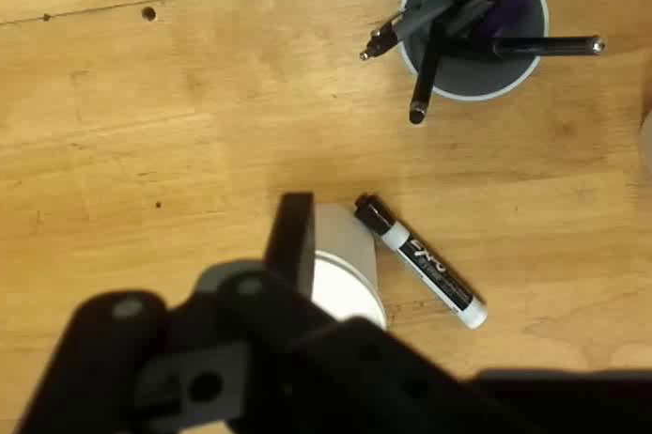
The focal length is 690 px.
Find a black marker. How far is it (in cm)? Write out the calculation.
Position in the image: (424, 264)
Edge pixels: (358, 197), (484, 320)
Span in pixels = sqrt((484 - 358)**2 + (320 - 197)**2) = 176 px
Real span ~ 12.3 cm
Depth = focal length * real span / span in pixels = 690 * 12.3 / 176 = 48.2 cm
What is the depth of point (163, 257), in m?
0.500
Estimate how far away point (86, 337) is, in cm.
10.0
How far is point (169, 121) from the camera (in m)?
0.473
